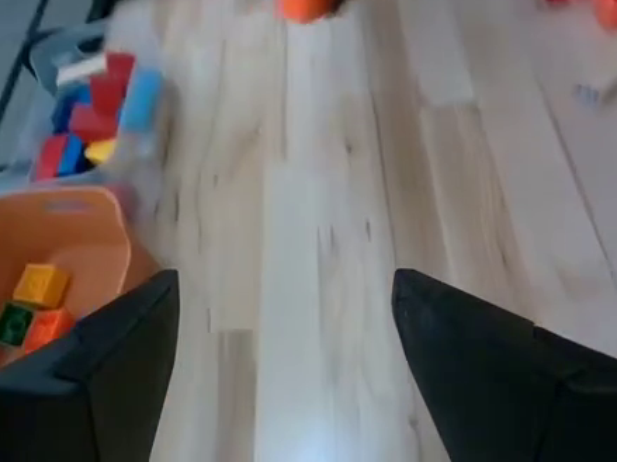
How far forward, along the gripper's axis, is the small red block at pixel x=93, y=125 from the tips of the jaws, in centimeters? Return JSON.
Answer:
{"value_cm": 32.8}
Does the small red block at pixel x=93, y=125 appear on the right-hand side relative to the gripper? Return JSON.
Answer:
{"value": false}
